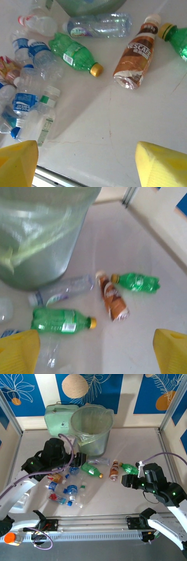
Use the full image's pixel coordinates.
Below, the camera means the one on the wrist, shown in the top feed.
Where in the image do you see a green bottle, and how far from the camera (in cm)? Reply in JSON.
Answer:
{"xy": [73, 54], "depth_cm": 35.4}

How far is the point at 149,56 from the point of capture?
30.0 centimetres

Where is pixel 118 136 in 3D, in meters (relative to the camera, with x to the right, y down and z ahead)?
(0.052, 0.090, 0.325)

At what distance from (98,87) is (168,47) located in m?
0.17

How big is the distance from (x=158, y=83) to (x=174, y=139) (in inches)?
4.34

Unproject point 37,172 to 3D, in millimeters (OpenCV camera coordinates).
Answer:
(-144, 204, 384)

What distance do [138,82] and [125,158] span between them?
0.15 m

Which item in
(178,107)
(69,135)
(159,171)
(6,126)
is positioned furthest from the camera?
(6,126)

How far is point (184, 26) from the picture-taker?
0.32m

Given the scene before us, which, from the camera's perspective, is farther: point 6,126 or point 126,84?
point 6,126

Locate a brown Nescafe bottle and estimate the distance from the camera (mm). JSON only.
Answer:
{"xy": [134, 62], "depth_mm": 288}

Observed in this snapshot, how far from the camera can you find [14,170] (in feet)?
0.21

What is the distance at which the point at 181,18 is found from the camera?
0.33 m

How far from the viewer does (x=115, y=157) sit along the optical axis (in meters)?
0.32

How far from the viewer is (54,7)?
50.4cm

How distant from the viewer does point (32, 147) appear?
83 mm

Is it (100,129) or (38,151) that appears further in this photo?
(38,151)

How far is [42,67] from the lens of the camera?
15.13 inches

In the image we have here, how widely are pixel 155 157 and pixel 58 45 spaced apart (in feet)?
1.19
